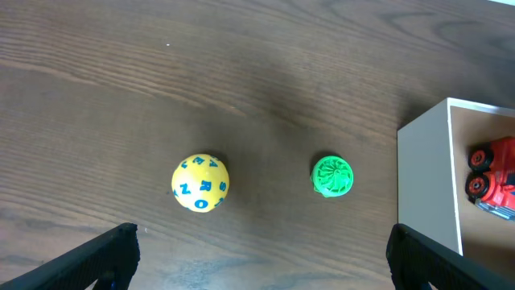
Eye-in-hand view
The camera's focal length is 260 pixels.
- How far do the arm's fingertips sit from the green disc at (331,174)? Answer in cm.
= 24.9
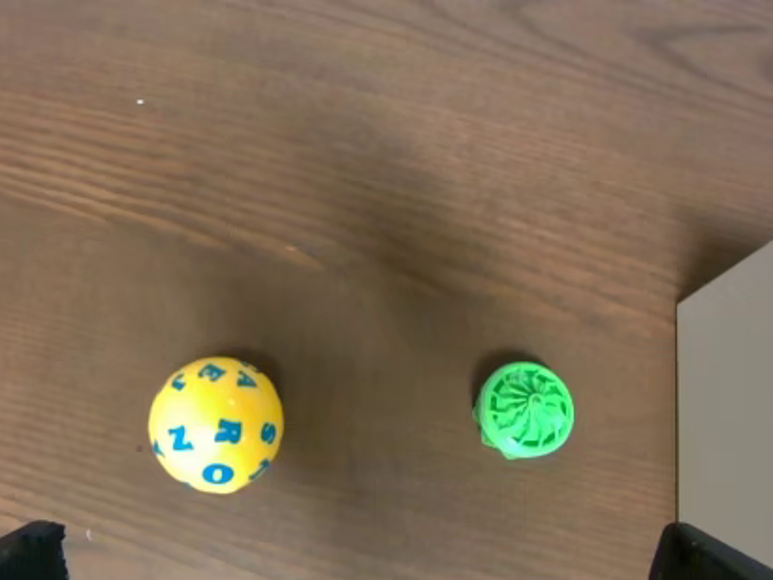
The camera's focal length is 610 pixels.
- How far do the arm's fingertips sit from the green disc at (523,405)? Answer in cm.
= 24.9
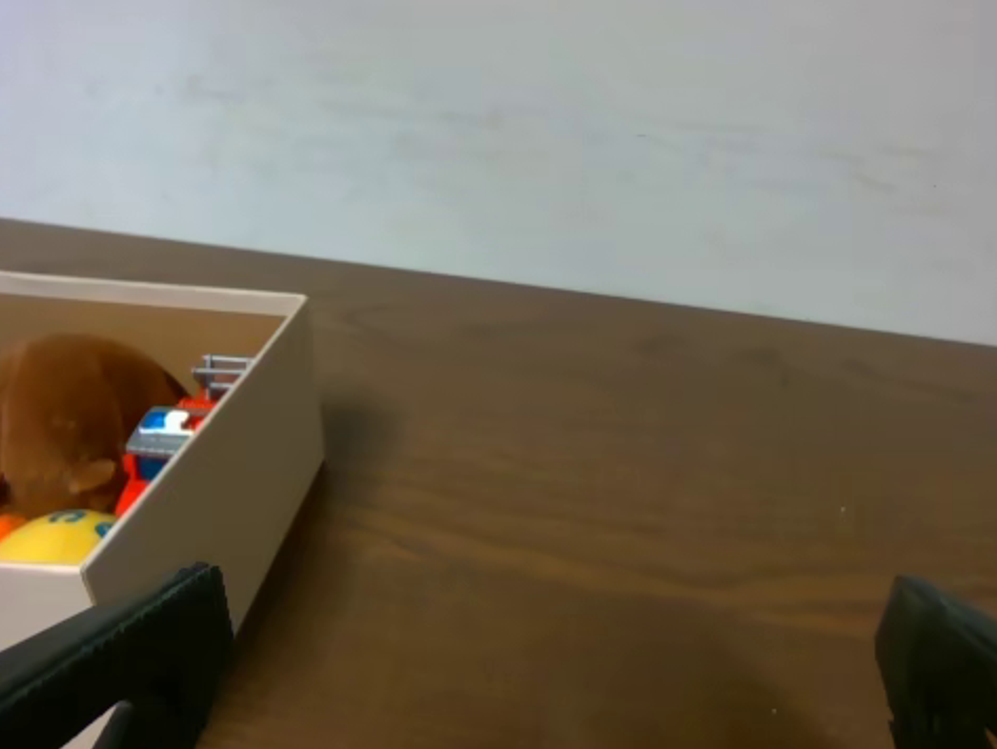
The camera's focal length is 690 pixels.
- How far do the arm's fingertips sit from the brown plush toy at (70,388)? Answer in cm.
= 28.1
